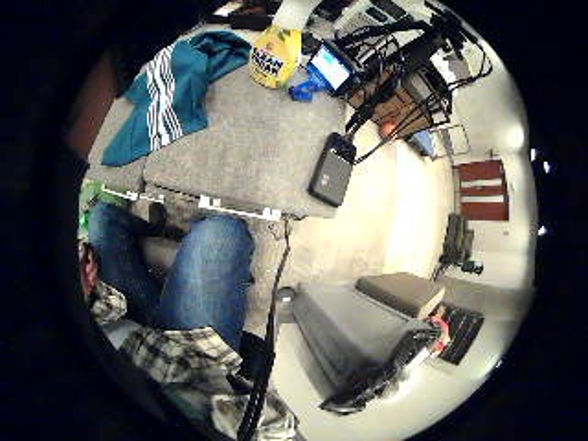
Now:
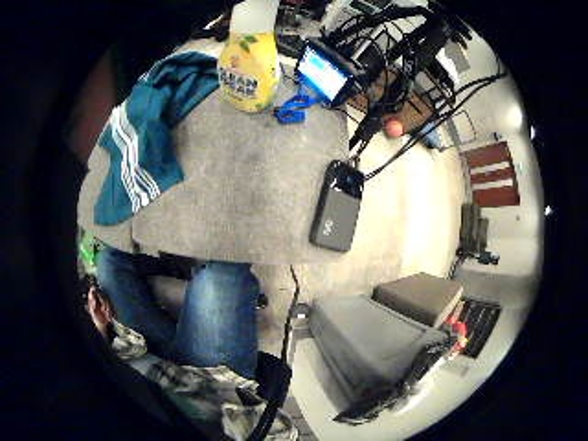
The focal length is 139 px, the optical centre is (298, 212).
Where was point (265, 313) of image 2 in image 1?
[252, 293]
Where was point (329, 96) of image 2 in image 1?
[334, 86]
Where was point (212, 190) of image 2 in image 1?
[230, 139]
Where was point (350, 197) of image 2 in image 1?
[344, 161]
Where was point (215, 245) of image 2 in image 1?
[227, 183]
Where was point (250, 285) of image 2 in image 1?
[247, 241]
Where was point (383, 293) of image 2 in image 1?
[367, 284]
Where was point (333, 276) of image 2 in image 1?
[319, 262]
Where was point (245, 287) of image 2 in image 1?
[243, 237]
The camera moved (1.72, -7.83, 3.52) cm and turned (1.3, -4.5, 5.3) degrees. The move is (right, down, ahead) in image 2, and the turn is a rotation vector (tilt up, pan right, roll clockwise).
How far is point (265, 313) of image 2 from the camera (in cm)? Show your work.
Match in image 1: (252, 293)
Lens distortion: too large to triangulate
Estimated depth ~ 74.2 cm
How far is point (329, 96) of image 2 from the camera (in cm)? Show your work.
Match in image 1: (334, 86)
Lens distortion: too large to triangulate
Estimated depth ~ 22.3 cm
